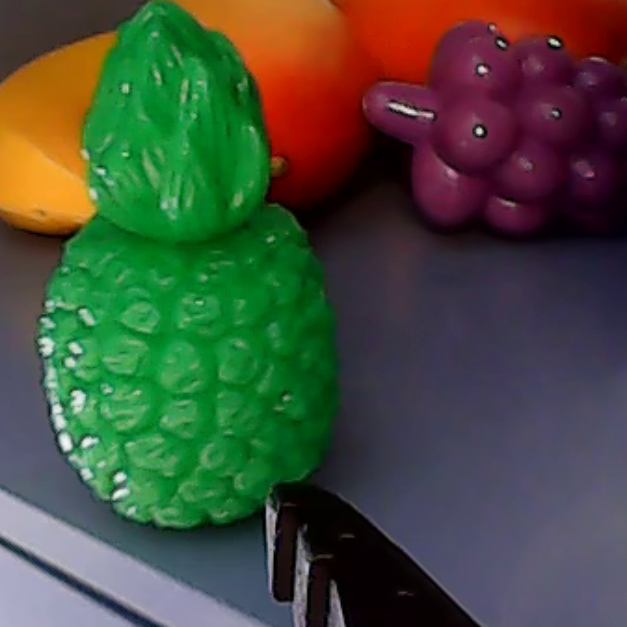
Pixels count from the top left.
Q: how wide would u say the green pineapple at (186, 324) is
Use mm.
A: Looks like 36 mm.
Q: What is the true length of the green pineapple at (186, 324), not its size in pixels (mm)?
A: Around 67 mm, longest side.
